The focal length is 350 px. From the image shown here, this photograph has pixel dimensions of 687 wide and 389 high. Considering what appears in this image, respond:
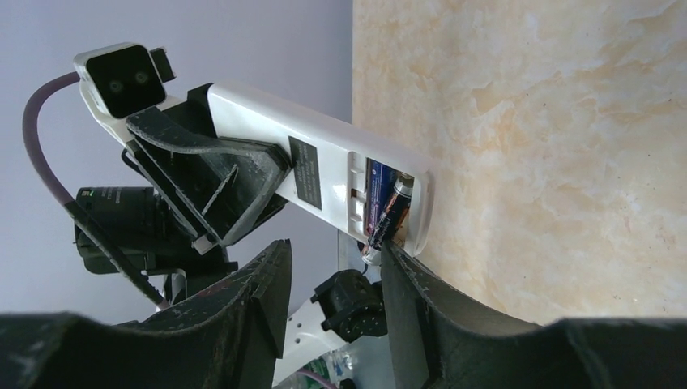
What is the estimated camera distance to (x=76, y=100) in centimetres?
53.6

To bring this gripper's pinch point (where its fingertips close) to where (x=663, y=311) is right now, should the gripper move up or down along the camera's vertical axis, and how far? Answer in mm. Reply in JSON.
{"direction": "down", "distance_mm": 60}

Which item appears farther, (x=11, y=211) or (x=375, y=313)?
(x=11, y=211)

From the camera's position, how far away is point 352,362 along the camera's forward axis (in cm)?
84.4

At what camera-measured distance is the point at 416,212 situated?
138mm

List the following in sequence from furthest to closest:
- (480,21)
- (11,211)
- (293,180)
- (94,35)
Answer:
1. (11,211)
2. (94,35)
3. (480,21)
4. (293,180)

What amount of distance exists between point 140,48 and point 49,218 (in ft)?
1.661

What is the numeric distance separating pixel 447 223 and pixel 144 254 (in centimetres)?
33.8

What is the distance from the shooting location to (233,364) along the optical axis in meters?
0.070

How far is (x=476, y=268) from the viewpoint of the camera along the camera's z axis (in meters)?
0.410

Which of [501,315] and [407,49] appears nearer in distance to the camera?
[501,315]

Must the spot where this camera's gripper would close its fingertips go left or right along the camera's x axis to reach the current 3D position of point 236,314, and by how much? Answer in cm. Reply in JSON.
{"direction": "left", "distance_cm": 1.9}

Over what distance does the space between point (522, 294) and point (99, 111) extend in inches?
15.89

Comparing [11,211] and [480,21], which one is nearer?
[480,21]

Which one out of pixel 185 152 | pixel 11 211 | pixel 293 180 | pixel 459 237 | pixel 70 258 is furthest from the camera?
pixel 70 258

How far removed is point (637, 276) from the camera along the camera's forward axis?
25.3cm

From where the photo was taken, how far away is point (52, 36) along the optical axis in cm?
50.0

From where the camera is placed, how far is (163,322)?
0.063 metres

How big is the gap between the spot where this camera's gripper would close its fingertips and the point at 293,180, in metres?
0.045

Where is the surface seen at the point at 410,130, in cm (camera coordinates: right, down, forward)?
(9.4, -9.4, 49.3)

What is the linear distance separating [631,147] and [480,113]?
0.147 metres

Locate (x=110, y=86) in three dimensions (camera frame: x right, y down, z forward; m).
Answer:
(-0.155, -0.073, 0.230)

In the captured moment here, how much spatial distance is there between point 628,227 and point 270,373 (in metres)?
0.275

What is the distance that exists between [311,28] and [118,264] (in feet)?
1.745

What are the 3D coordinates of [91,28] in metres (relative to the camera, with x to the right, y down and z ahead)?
(-0.375, -0.249, 0.513)

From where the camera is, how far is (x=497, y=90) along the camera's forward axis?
1.129 feet

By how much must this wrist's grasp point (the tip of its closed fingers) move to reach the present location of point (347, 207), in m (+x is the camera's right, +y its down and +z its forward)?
(0.006, -0.016, 0.011)
